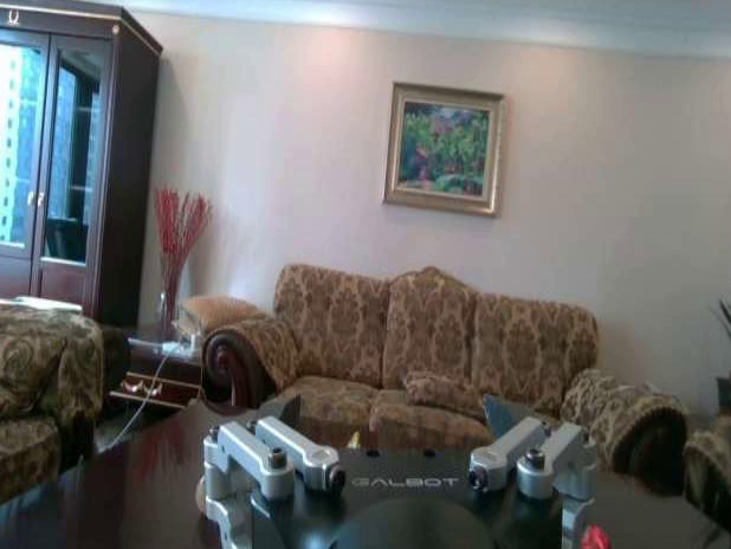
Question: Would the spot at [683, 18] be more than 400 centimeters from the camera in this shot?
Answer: nope

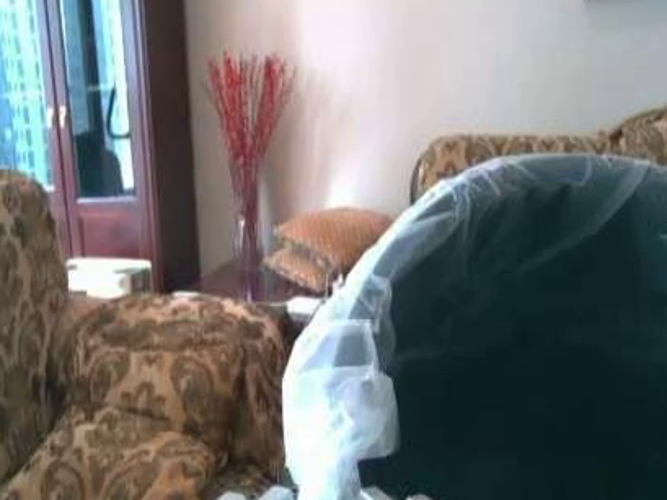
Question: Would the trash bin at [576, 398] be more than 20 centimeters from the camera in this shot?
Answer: yep

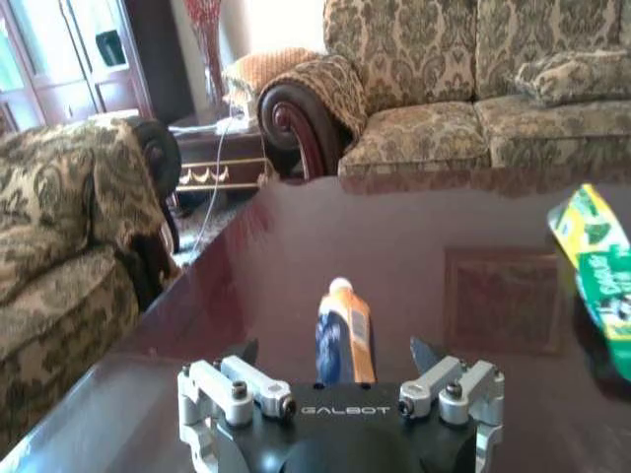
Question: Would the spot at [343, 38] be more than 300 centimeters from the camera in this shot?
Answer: nope

